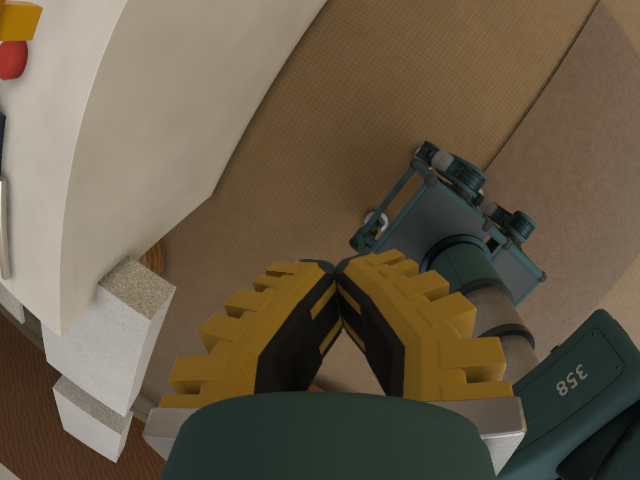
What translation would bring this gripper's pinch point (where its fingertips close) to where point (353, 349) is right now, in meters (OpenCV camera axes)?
(0.167, 0.546, 1.452)

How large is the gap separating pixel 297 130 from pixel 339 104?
18.2 centimetres

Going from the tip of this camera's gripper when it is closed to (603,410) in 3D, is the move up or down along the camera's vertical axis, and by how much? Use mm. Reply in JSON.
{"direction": "down", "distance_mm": 125}

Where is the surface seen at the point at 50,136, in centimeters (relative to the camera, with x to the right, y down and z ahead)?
(-35.0, -13.5, 28.8)

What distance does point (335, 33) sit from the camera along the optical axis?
0.943 metres

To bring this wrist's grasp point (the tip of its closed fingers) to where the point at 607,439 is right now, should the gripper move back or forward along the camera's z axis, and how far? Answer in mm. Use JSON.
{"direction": "forward", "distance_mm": 46}

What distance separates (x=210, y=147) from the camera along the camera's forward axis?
0.859m

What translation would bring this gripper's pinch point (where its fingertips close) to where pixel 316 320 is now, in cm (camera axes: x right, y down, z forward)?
(-0.9, 0.3, -1.3)

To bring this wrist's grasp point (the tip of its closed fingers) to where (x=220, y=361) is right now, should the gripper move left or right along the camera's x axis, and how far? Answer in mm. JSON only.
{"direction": "left", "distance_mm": 33}

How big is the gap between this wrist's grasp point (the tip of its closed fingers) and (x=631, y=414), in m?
0.314

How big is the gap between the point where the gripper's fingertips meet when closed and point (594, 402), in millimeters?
272

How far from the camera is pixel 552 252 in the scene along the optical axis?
120.9 centimetres

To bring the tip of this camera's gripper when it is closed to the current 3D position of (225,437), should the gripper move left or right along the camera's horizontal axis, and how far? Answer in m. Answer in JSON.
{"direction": "left", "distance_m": 0.021}

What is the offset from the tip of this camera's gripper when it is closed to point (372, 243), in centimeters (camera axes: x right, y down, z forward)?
(14.9, -1.4, 81.5)

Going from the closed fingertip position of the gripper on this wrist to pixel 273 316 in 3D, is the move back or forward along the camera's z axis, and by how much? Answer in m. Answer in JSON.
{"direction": "back", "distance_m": 0.026}

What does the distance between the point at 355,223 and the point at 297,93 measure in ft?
1.816

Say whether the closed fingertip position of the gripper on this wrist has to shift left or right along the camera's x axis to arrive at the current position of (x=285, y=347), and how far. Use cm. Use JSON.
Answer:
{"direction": "left", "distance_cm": 1.7}

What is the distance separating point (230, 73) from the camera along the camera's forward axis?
63.7 centimetres

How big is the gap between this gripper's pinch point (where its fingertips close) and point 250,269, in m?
1.329

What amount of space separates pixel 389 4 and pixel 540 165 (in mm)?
860
